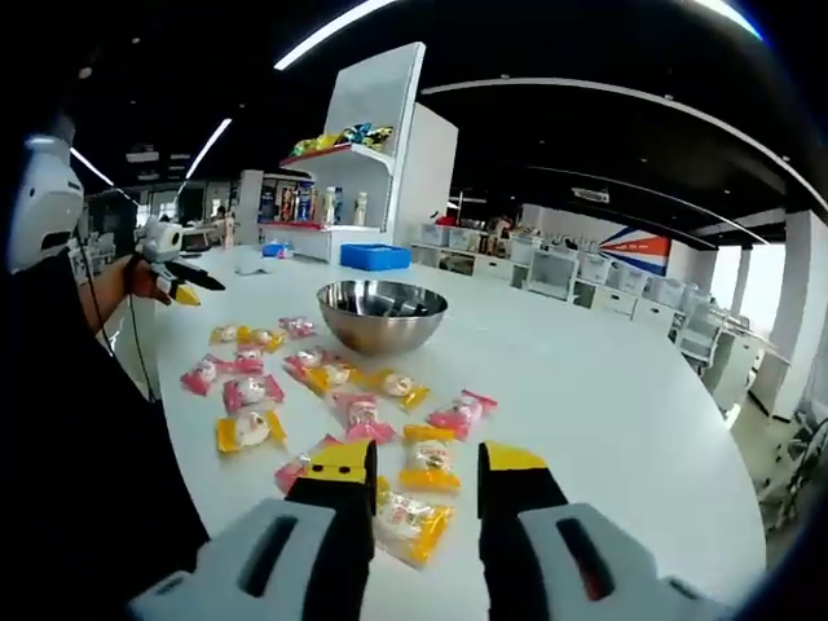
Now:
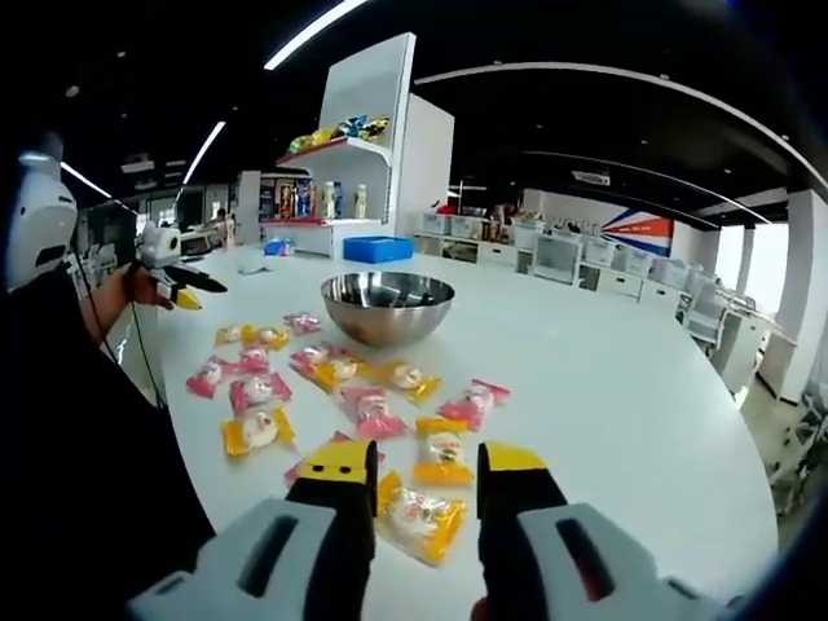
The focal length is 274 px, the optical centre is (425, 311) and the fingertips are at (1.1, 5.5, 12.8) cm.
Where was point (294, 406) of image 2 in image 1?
[286, 408]
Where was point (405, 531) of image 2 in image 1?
[392, 533]
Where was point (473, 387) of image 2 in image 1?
[463, 397]
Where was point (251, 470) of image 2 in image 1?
[243, 467]
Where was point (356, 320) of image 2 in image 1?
[351, 327]
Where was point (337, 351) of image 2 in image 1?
[330, 356]
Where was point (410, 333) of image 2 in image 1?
[403, 342]
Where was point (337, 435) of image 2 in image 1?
[327, 438]
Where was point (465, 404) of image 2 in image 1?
[452, 413]
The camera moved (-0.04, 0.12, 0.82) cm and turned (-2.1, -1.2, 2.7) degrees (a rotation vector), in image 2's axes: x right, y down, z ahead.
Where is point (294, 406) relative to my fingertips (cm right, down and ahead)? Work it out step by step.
Same point in image 1: (286, 408)
Lens distortion: too large to triangulate
Depth ≈ 26.2 cm
Right of the camera ≈ -14.4 cm
Down from the camera ≈ 10.4 cm
From the fingertips = (right, down, depth) - fingertips = (-14.4, 10.4, 26.2) - (1.1, 5.5, 12.8) = (-15.5, 4.9, 13.4) cm
Between the fingers? no
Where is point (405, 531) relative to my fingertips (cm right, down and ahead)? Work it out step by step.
Same point in image 1: (392, 533)
Lens distortion: too large to triangulate
Depth ≈ 13.9 cm
Right of the camera ≈ -1.3 cm
Down from the camera ≈ 14.7 cm
From the fingertips = (right, down, depth) - fingertips = (-1.3, 14.7, 13.9) - (1.1, 5.5, 12.8) = (-2.4, 9.2, 1.1) cm
Between the fingers? no
